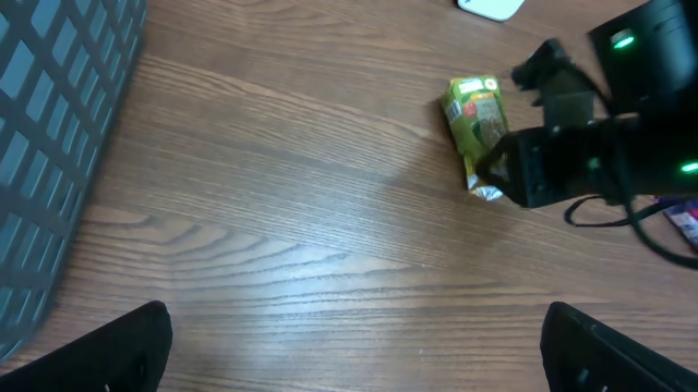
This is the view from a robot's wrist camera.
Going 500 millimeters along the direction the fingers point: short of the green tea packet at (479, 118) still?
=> no
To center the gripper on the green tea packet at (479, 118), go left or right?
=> right
